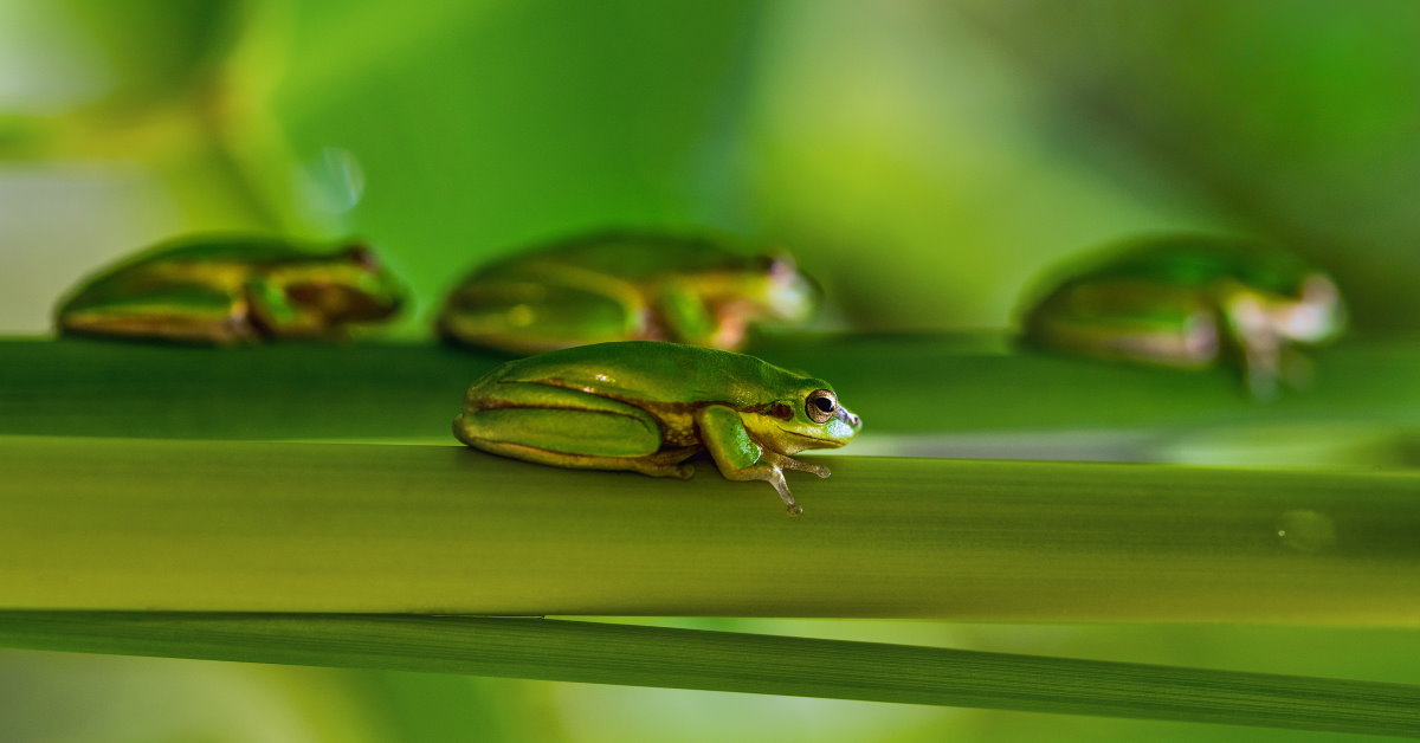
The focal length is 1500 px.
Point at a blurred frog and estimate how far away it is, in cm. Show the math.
Position in the image: (625, 295)
Endpoints: (443, 309), (815, 285)
Size in pixels = sqrt((815 - 443)**2 + (309 - 285)**2) = 373 px
Actual size ~ 3.1 cm
Distance from the camera = focal length * actual size / size in pixels = 1500 * 3.1 / 373 = 12.5 cm
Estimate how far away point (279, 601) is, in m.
0.070
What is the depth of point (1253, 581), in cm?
7.4
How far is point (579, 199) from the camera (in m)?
0.165
